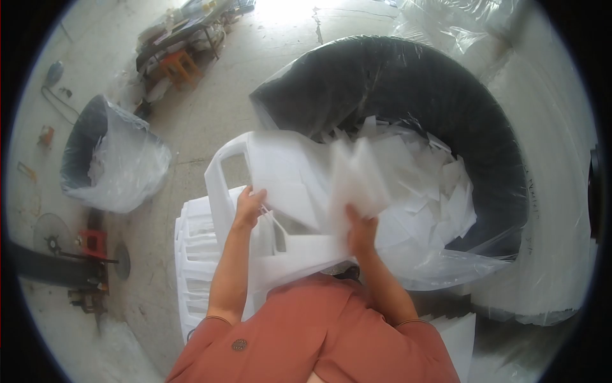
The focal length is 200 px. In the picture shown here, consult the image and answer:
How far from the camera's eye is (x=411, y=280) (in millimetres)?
616

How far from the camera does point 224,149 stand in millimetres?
659

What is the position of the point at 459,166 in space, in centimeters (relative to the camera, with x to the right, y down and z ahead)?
(82.3, -13.8, 78.3)

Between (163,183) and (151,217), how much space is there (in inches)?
14.27

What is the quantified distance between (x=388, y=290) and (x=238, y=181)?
1.445 m

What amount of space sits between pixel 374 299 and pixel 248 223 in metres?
0.346

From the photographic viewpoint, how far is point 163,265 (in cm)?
136.5

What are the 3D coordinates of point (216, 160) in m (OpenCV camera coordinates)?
(-0.318, -0.118, 0.660)

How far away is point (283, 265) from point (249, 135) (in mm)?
443

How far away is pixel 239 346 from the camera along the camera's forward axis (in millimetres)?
197

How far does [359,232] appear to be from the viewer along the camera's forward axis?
393 mm

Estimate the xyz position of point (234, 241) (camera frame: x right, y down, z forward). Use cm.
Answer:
(-16.2, 11.6, 43.4)

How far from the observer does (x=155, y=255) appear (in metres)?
1.390

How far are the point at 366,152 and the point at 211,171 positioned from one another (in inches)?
21.95

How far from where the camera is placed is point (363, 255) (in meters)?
0.393

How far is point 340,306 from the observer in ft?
0.965

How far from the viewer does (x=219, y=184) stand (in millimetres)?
629

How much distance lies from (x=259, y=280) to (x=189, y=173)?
1.583 m
